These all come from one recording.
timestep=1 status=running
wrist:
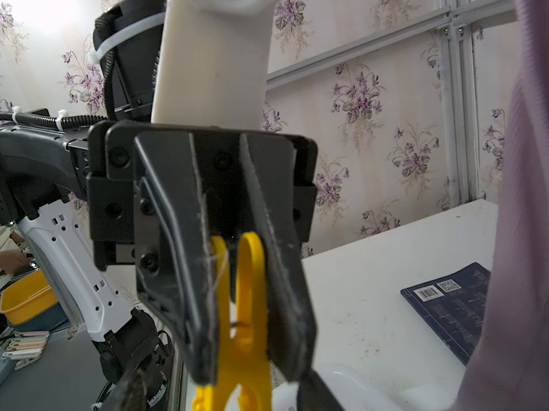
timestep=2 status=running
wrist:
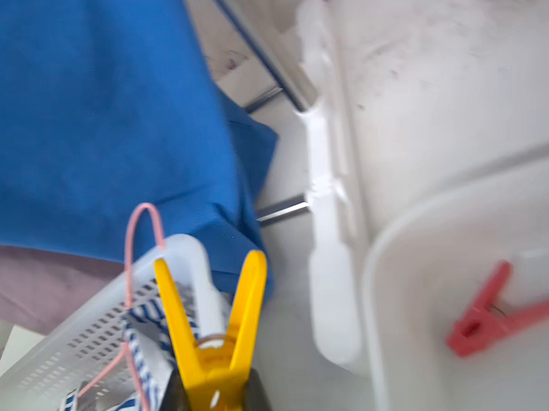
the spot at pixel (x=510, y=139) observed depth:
24.7 cm
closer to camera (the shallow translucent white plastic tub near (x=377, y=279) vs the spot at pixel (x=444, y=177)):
the shallow translucent white plastic tub near (x=377, y=279)
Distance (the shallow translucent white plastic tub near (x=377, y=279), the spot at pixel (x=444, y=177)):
11.6 cm
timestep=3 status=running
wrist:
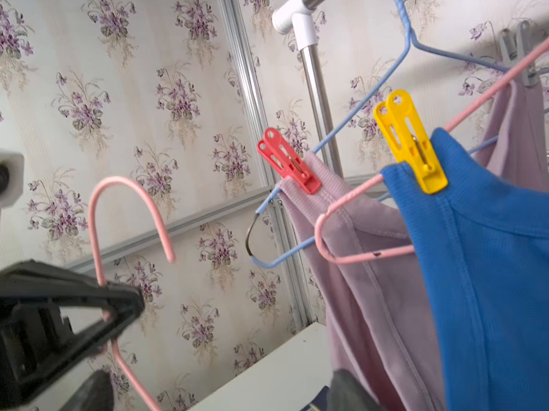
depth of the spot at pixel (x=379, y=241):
26.6 cm
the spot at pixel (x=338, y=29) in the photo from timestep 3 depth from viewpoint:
69.0 cm
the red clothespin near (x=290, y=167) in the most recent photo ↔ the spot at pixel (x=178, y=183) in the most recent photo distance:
59.6 cm
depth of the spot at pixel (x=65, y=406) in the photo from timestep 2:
29.3 cm
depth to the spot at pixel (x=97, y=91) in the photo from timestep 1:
62.3 cm
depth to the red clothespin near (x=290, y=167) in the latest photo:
23.9 cm
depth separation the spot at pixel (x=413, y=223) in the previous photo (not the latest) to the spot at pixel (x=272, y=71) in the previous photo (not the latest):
7.0 cm
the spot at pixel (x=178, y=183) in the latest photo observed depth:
77.5 cm
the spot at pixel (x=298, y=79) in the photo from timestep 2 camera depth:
26.4 cm
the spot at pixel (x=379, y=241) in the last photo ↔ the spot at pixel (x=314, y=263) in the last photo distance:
5.7 cm
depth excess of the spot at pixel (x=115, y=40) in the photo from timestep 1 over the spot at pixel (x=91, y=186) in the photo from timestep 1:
5.5 cm
